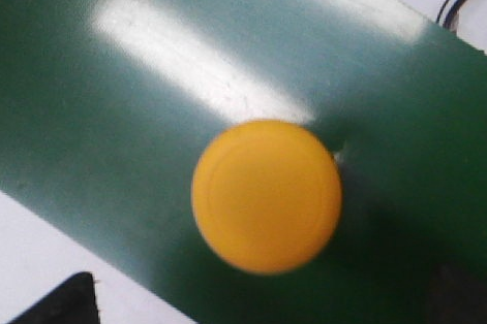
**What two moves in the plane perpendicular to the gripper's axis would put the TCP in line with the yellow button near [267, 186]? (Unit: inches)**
The gripper should go 0.1 inches to the left and 0.9 inches up.

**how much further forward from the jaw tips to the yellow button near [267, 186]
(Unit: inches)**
The yellow button near [267, 186]: 0.7 inches.

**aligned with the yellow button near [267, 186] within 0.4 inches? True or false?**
false

